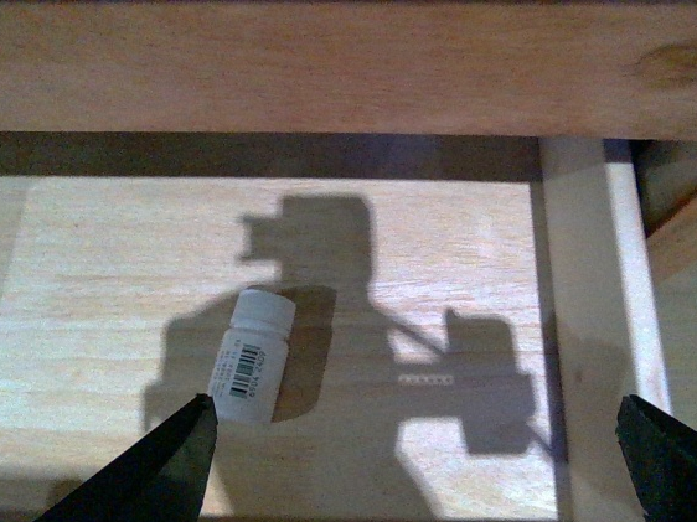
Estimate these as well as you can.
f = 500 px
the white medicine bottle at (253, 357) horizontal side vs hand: left
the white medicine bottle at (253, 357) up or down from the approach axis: down
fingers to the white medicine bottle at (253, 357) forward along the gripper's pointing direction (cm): 9.6
